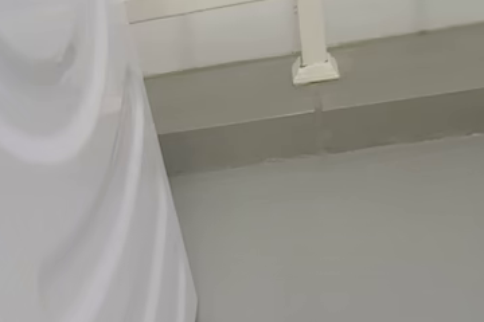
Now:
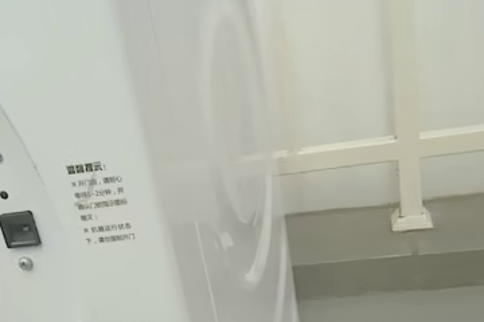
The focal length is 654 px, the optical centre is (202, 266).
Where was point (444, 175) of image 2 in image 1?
[351, 13]
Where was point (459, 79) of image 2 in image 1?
out of view
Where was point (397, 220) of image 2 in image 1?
[298, 71]
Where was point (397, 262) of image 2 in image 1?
[297, 121]
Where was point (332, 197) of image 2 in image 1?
[223, 49]
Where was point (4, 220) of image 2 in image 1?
out of view
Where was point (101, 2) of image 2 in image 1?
out of view
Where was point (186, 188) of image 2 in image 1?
out of view
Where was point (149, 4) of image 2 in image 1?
out of view
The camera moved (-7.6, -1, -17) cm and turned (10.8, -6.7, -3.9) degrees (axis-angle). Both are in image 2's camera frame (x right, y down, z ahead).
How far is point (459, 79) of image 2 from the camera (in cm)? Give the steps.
Match in image 1: out of view, so can't triangulate
Estimated depth ~ 110.8 cm
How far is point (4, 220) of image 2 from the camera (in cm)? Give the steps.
Match in image 1: out of view, so can't triangulate
Estimated depth ~ 38.6 cm
